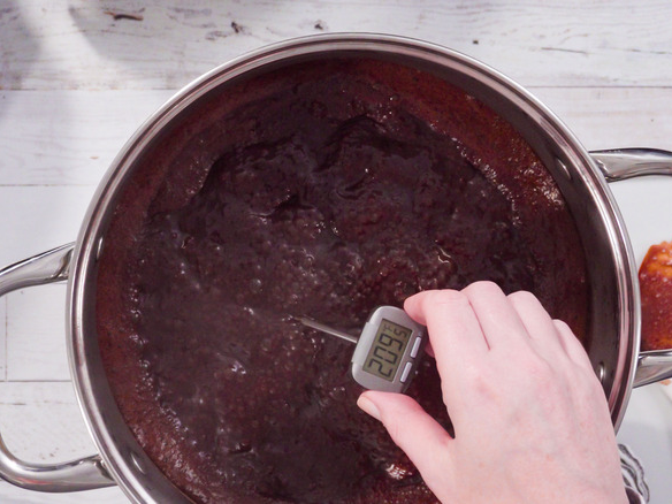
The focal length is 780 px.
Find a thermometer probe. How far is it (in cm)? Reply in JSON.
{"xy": [382, 349], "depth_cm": 33.1}
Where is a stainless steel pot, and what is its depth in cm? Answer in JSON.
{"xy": [483, 86], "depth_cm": 35.4}
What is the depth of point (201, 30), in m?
0.442
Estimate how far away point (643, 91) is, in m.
0.456
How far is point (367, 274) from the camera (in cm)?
36.7
